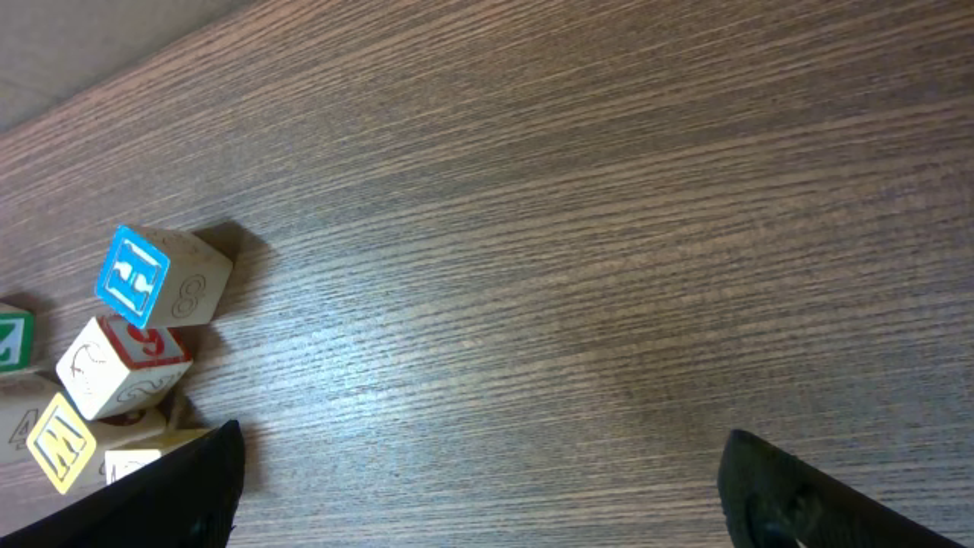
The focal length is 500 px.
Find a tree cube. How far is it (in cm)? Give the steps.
Pixel: (163, 276)
Opposite edges: (146, 326), (179, 232)
Size in pixels = sqrt((179 - 146)**2 + (326 - 232)**2) = 100 px
Actual size ~ 3.8 cm
Distance from the camera = focal length * actual size / size in pixels = 500 * 3.8 / 100 = 19.0 cm
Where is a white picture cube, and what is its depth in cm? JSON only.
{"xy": [28, 390], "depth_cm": 22.3}
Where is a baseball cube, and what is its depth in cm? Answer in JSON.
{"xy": [69, 442], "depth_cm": 18.8}
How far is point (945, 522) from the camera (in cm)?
13.1
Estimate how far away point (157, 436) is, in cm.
20.3
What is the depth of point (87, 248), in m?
0.231
